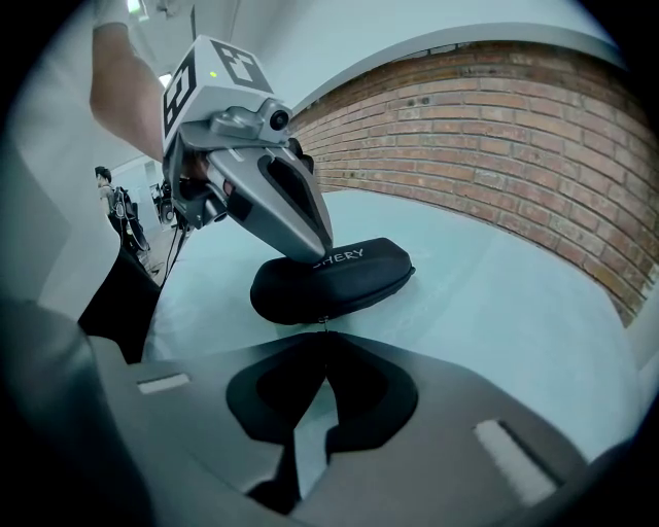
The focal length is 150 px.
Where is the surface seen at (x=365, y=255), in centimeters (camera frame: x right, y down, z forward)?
(3.0, -0.3, 13.6)

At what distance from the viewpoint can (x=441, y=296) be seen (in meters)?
0.162

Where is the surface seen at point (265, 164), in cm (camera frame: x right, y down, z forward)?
(-4.8, -7.0, 9.9)

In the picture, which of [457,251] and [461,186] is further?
[461,186]

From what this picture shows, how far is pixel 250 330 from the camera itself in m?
0.140

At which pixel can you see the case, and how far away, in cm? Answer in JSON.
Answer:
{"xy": [330, 280], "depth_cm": 12.0}

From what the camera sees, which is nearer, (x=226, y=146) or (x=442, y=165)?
(x=226, y=146)

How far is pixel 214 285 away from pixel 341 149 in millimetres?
1074

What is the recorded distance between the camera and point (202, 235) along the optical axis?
39.9 cm

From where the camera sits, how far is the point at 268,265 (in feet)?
0.444

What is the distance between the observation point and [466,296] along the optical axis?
0.155m

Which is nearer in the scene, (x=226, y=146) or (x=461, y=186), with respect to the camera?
(x=226, y=146)

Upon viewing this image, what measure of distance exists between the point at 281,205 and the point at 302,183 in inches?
1.64

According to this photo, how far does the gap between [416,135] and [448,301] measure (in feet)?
2.362

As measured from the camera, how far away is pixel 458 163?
42.8 centimetres

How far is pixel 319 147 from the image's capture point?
3.582 feet

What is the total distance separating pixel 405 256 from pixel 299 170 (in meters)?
0.131

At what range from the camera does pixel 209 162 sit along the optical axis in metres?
0.074
